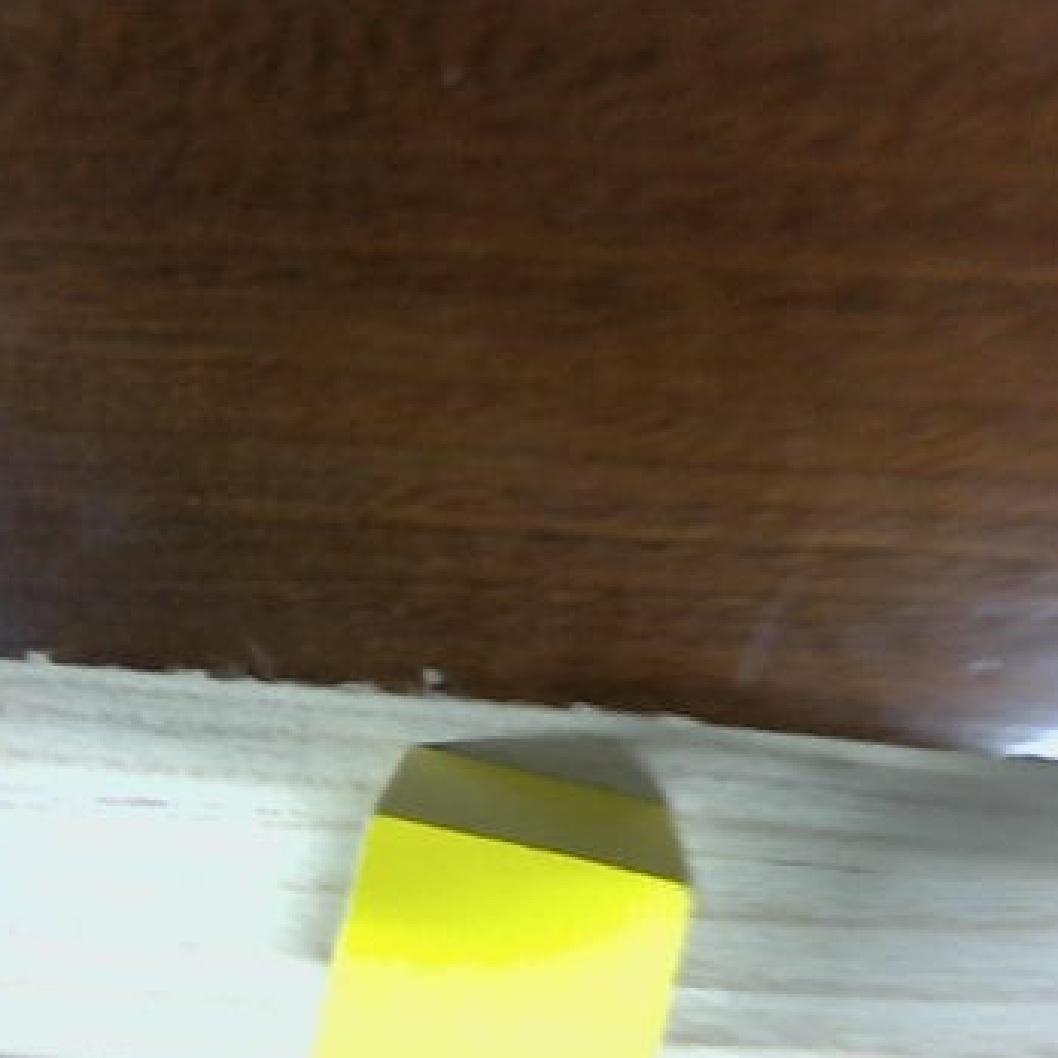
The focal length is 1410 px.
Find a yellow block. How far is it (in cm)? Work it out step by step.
Position in the image: (515, 934)
Edges: (345, 926), (667, 1007)
Span in the image = √((667 - 345)² + (1007 - 926)²) = 332 px
Actual span ≈ 5.0 cm
Distance from the camera = focal length × actual span / span in the image = 1410 × 5.0 / 332 = 21.2 cm
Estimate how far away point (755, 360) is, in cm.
16.1
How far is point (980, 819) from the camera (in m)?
0.245
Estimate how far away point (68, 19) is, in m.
0.158
